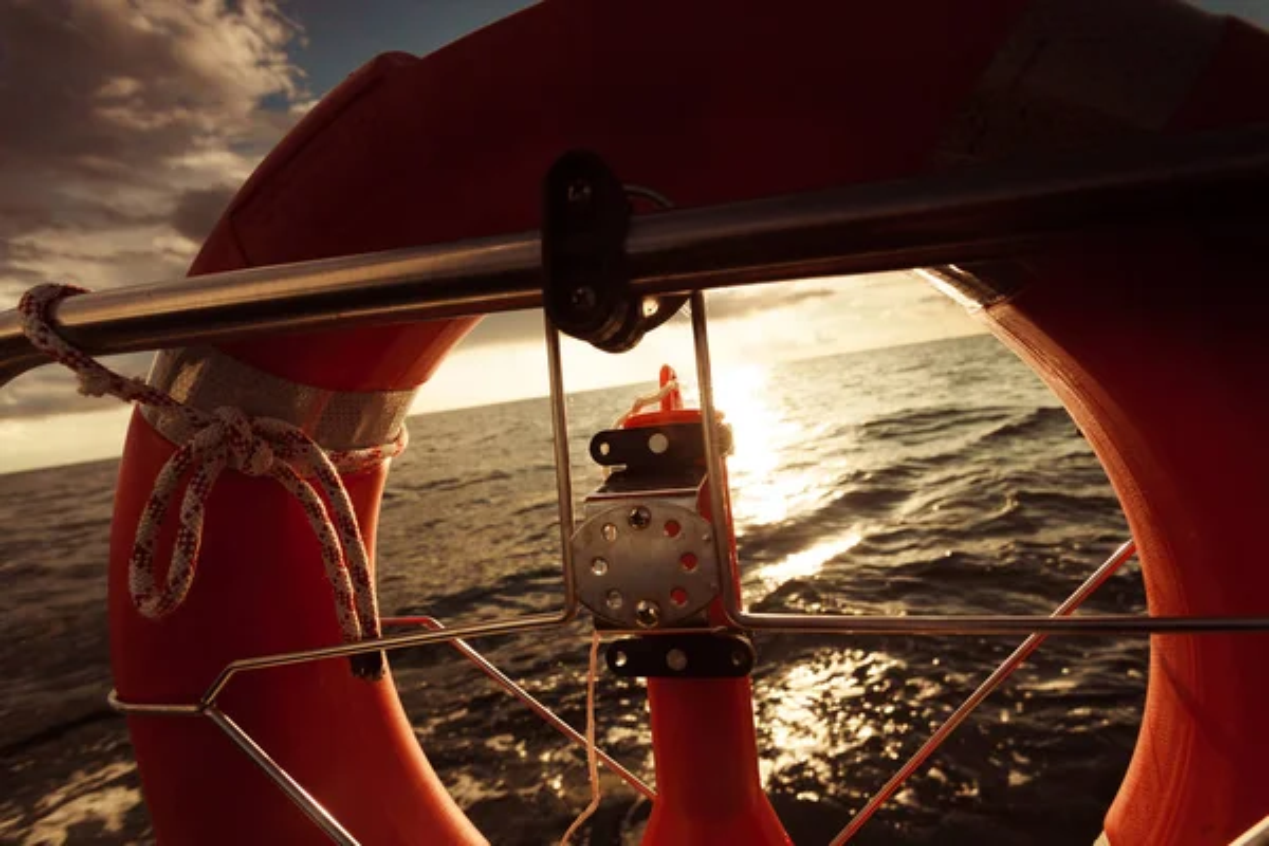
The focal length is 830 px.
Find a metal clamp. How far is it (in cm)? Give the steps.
Position in the image: (646, 563)
Edges: (574, 561), (718, 567)
Apparent size = √((718 - 574)² + (567 - 561)²) = 144 px
True size ≈ 6.0 cm
Distance = focal length × true size / apparent size = 830 × 6.0 / 144 = 34.6 cm
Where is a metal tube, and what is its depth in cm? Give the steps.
Position in the image: (377, 644)
Edges: (212, 682), (563, 614)
Apparent size = √((563 - 212)² + (682 - 614)²) = 358 px
True size ≈ 15.7 cm
Distance = focal length × true size / apparent size = 830 × 15.7 / 358 = 36.4 cm
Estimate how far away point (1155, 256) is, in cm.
35.7
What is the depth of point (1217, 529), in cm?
38.8
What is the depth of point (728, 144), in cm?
40.8
